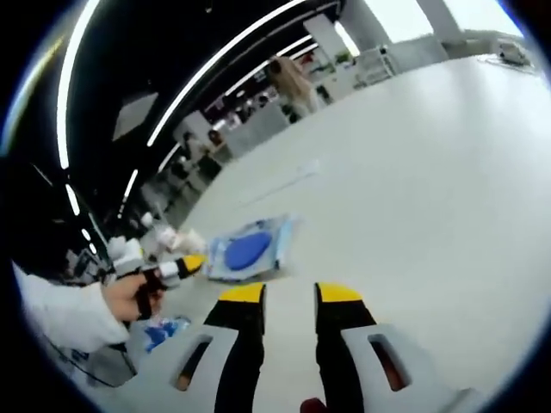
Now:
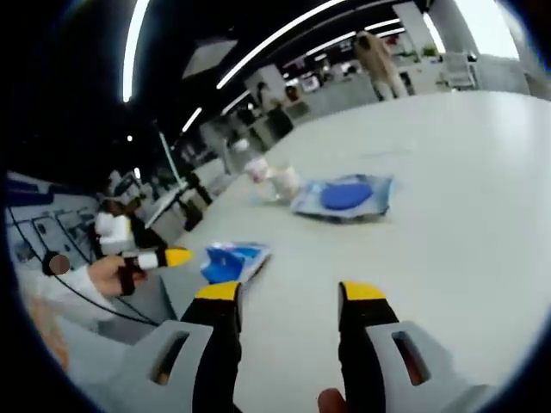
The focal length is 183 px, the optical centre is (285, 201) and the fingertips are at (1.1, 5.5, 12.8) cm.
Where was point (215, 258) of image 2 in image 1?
[152, 336]
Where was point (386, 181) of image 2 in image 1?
[281, 223]
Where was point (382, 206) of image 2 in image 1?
[273, 261]
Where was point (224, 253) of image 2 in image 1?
[153, 331]
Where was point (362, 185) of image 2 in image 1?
[261, 234]
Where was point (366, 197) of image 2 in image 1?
[263, 249]
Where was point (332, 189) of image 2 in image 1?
[235, 245]
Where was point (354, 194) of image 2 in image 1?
[252, 248]
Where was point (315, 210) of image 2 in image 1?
[220, 274]
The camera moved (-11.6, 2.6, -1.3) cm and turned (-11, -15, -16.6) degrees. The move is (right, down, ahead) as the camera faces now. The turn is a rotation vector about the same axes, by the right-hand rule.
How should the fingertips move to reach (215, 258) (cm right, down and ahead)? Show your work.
In image 1: (152, 336)
Lens distortion: too large to triangulate
Depth ≈ 33.2 cm
Right of the camera ≈ -13.8 cm
Down from the camera ≈ 11.3 cm
Offset = (right, down, depth) - fingertips = (-13.8, 11.3, 33.2) - (1.1, 5.5, 12.8) = (-14.9, 5.8, 20.4) cm
Between the fingers? no
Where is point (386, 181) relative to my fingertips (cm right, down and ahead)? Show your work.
In image 1: (281, 223)
Lens distortion: too large to triangulate
Depth ≈ 29.6 cm
Right of the camera ≈ 18.6 cm
Down from the camera ≈ -3.8 cm
Offset = (right, down, depth) - fingertips = (18.6, -3.8, 29.6) - (1.1, 5.5, 12.8) = (17.5, -9.3, 16.8) cm
Between the fingers? no
